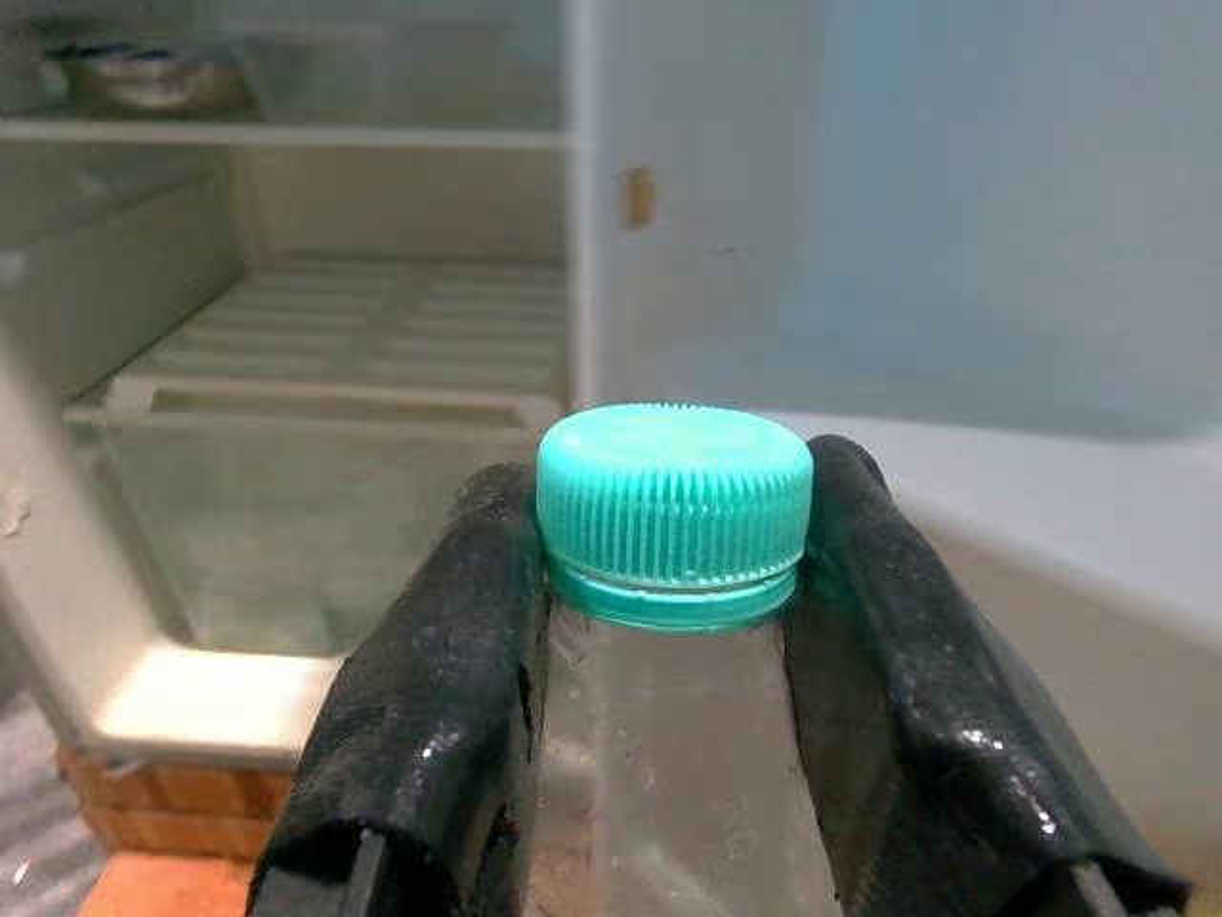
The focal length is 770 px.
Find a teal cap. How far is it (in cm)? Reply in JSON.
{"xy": [669, 503], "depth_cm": 7.2}
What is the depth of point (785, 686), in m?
0.081
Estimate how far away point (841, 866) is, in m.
0.069
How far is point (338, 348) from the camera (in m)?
0.522
